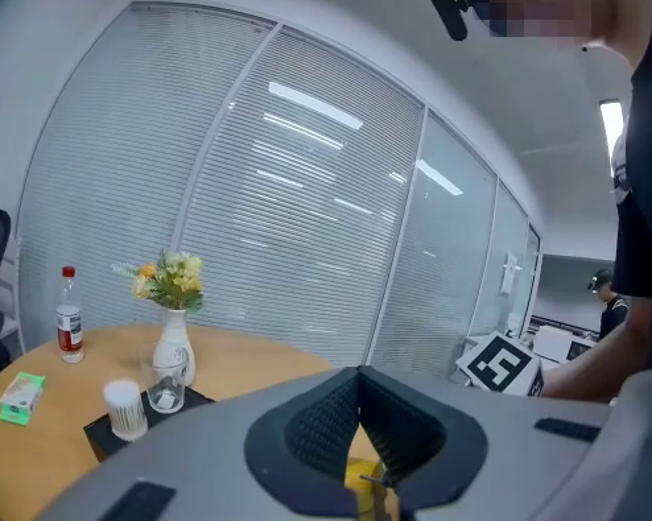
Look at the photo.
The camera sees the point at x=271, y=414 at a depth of 0.060 m.
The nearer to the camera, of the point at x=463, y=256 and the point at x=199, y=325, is the point at x=199, y=325.
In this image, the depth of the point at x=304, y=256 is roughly 0.959 m.
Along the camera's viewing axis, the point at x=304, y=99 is 0.876 m out.
